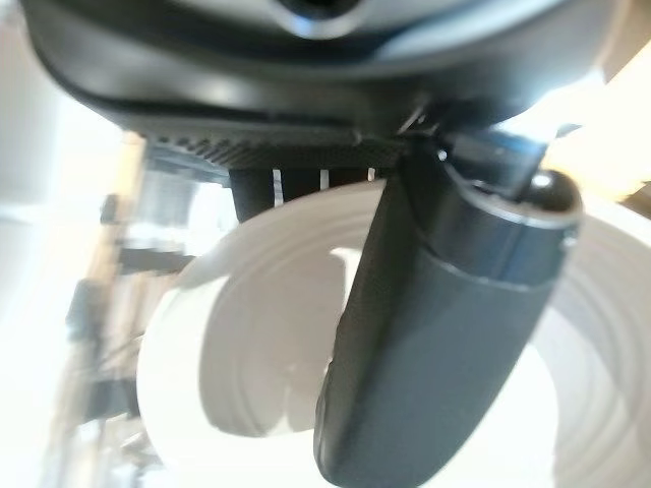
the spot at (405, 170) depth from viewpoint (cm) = 5.9
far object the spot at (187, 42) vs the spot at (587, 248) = spot at (587, 248)
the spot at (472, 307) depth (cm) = 5.6
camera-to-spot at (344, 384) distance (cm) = 7.6
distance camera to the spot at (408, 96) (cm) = 5.1
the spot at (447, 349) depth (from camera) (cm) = 6.1
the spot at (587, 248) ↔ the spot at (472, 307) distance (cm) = 8.8
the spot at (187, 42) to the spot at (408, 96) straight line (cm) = 3.3
